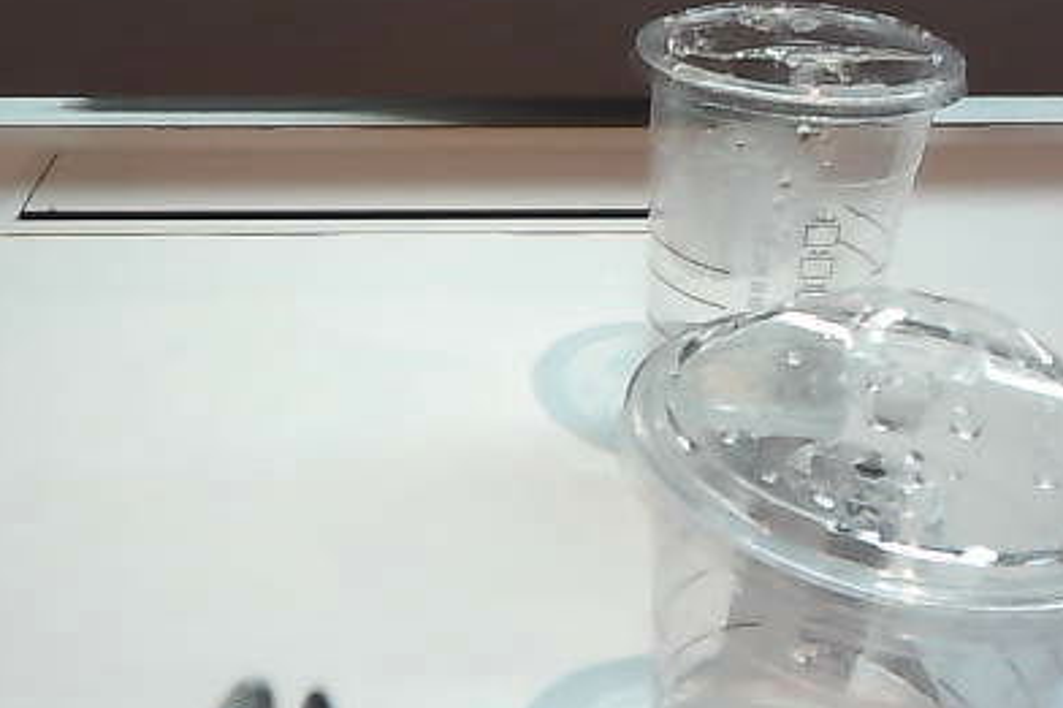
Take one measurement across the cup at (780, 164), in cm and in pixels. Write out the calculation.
Real span ≈ 7.5 cm
Edges: (654, 169), (919, 159)
Span in the image = sqrt((919 - 654)^2 + (169 - 159)^2) = 265 px
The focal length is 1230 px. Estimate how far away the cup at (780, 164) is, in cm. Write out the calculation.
Distance from the camera = focal length * real span / span in the image = 1230 * 7.5 / 265 = 34.8 cm
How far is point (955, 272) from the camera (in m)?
0.566
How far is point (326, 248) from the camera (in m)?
0.584
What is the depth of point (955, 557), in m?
0.192
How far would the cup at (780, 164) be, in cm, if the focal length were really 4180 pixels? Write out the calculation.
Distance from the camera = focal length * real span / span in the image = 4180 * 7.5 / 265 = 118.3 cm
